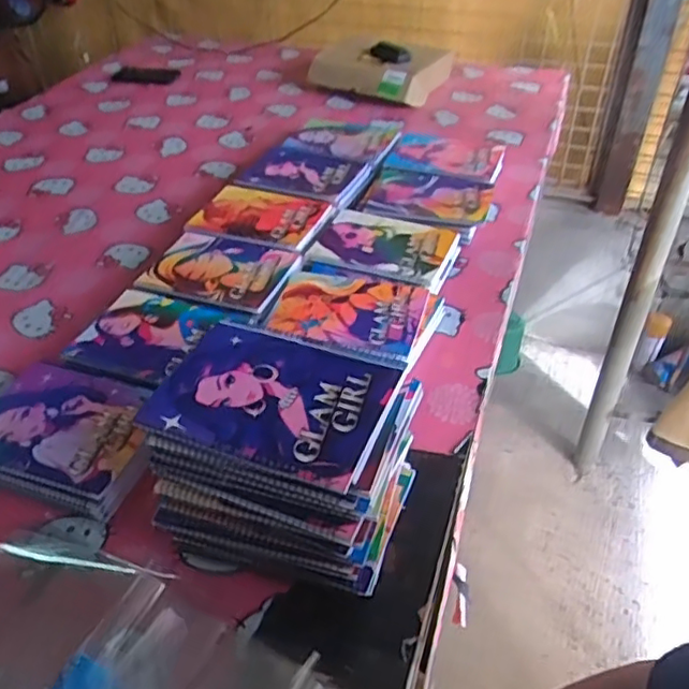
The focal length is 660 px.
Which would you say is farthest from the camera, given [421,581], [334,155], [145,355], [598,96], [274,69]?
[598,96]

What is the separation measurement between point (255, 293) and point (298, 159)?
0.452 metres

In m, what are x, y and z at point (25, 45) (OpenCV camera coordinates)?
(-1.112, -1.041, 2.298)

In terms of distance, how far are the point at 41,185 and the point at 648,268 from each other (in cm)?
131.4

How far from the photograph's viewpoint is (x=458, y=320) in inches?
37.28

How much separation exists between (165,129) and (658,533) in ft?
5.358

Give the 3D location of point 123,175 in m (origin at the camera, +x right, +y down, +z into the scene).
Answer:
(-0.446, -0.342, 1.334)

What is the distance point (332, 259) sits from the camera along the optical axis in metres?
1.001

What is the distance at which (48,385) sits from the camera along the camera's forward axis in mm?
797

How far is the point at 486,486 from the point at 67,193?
4.249 ft

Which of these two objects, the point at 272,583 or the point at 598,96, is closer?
the point at 272,583

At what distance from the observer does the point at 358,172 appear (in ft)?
4.093

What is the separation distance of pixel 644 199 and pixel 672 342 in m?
0.569

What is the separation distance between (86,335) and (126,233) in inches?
13.40

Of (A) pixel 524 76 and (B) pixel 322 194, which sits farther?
(A) pixel 524 76

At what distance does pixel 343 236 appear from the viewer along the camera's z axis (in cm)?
105.7

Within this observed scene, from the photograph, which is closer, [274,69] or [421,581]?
[421,581]

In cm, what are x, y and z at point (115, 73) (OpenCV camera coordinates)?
(-62.9, -74.4, 181.2)

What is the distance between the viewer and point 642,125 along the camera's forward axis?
2162 millimetres

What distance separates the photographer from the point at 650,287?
1.526 meters

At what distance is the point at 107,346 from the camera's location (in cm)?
84.8

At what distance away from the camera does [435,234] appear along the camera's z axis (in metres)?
1.063

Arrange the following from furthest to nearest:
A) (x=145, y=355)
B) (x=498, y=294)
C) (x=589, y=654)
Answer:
(x=589, y=654) > (x=498, y=294) > (x=145, y=355)
